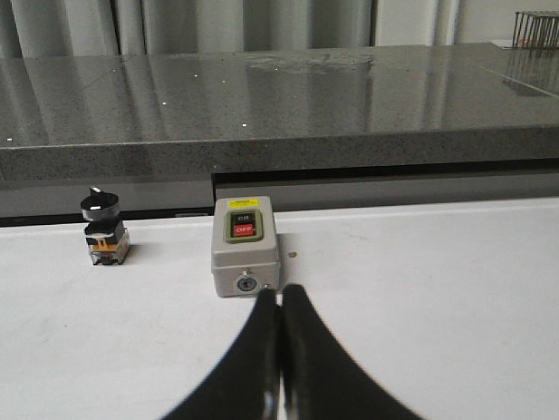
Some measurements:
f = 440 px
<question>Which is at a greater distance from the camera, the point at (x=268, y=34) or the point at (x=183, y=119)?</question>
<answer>The point at (x=268, y=34)</answer>
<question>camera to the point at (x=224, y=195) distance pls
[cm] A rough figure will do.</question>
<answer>54cm</answer>
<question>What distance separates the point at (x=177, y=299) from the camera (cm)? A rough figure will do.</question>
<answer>40cm</answer>
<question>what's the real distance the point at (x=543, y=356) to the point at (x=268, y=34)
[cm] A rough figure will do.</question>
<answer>96cm</answer>
